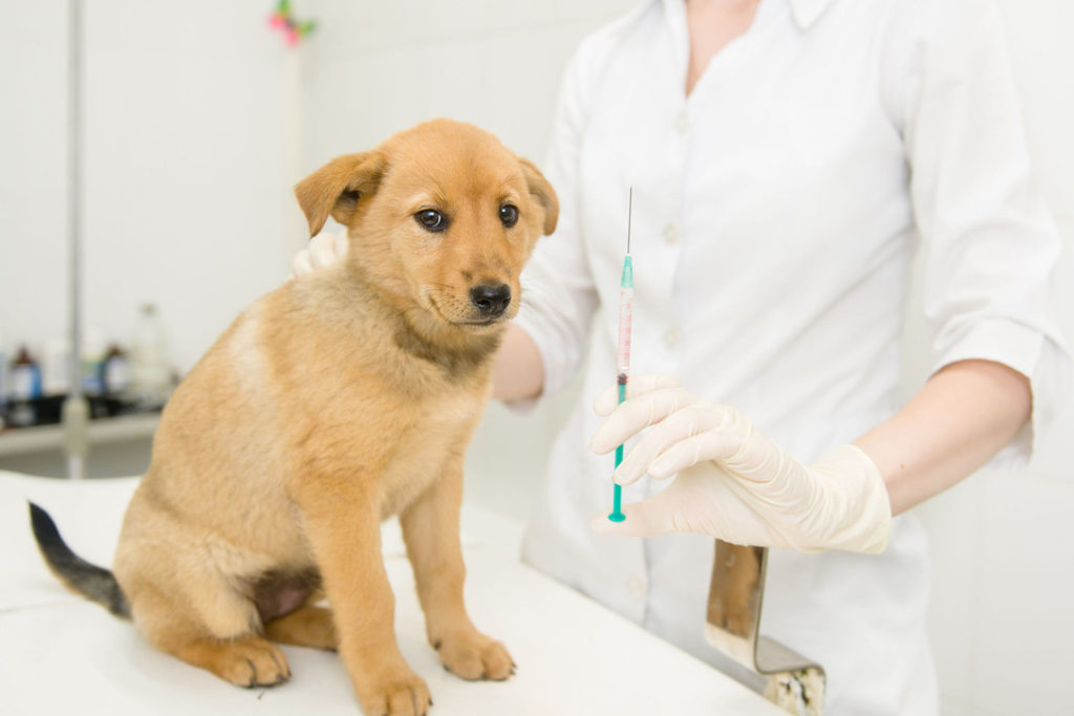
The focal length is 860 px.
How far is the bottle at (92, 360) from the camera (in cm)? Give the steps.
Edges: (94, 326), (91, 395)
Real size ≈ 24.7 cm
Apparent size = √((94 - 91)² + (395 - 326)²) = 69 px
Distance from the camera = focal length × real size / apparent size = 860 × 24.7 / 69 = 307.9 cm
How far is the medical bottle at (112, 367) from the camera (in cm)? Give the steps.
Edges: (115, 343), (115, 397)
Real size ≈ 19.7 cm
Apparent size = 397 - 343 = 54 px
Distance from the camera = focal length × real size / apparent size = 860 × 19.7 / 54 = 313.7 cm
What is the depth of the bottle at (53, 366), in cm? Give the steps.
Edges: (52, 337), (56, 394)
Real size ≈ 20.1 cm
Apparent size = √((56 - 52)² + (394 - 337)²) = 57 px
Distance from the camera = focal length × real size / apparent size = 860 × 20.1 / 57 = 303.3 cm
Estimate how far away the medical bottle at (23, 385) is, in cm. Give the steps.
Edges: (26, 346), (20, 427)
Real size ≈ 27.6 cm
Apparent size = √((26 - 20)² + (427 - 346)²) = 81 px
Distance from the camera = focal length × real size / apparent size = 860 × 27.6 / 81 = 293.0 cm
